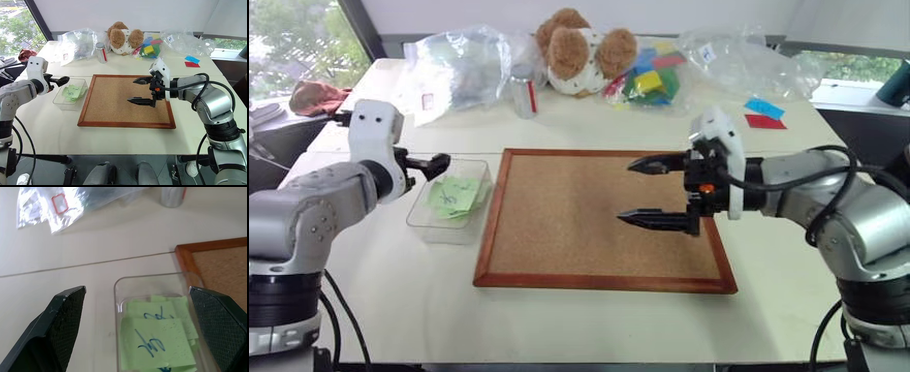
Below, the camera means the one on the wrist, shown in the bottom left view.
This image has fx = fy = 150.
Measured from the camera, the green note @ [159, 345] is 172 mm away.
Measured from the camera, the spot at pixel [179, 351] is 171 mm away.
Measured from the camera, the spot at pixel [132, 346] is 173 mm away.
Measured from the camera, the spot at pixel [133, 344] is 174 mm away.
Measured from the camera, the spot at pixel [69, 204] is 327 mm away.
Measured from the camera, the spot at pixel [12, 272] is 276 mm away.
